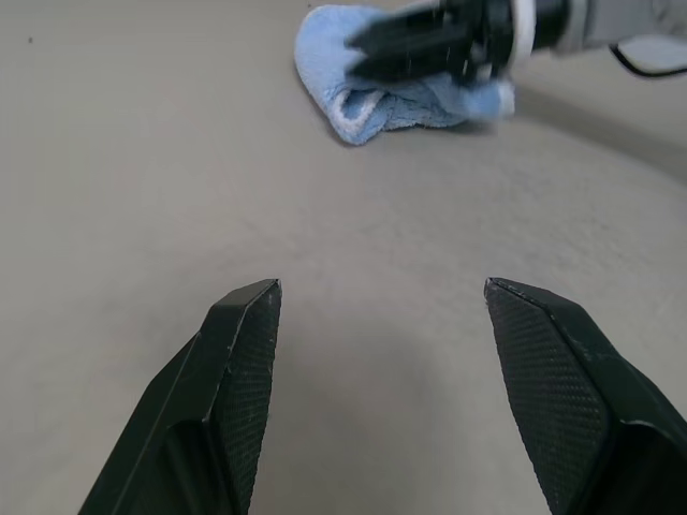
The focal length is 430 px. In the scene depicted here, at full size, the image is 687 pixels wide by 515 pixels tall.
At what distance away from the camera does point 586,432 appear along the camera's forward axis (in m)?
0.063

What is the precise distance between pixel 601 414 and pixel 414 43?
0.753ft

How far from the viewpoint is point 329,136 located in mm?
272

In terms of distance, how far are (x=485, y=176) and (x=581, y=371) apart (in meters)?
0.229

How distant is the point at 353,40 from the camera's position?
260mm

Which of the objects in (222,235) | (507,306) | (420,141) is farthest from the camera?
(420,141)

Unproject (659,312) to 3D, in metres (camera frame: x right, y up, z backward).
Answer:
(0.169, -0.029, -0.224)

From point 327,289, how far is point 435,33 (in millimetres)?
160

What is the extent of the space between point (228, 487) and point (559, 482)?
55mm

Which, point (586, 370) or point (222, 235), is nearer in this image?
point (586, 370)

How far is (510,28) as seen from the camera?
0.232 meters

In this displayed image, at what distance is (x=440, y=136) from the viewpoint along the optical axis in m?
0.296

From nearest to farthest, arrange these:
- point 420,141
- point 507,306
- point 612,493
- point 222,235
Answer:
point 612,493, point 507,306, point 222,235, point 420,141

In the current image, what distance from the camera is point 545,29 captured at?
9.55 inches

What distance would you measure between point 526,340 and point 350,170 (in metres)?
0.188

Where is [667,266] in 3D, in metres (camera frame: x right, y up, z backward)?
(0.194, -0.005, -0.250)

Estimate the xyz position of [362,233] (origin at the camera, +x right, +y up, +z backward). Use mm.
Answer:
(10, 14, -223)

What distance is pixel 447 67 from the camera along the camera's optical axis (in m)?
0.245

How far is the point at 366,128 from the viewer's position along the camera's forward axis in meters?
0.264

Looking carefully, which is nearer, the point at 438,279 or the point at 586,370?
the point at 586,370

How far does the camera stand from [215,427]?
61 mm

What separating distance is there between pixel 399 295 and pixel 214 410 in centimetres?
14.6
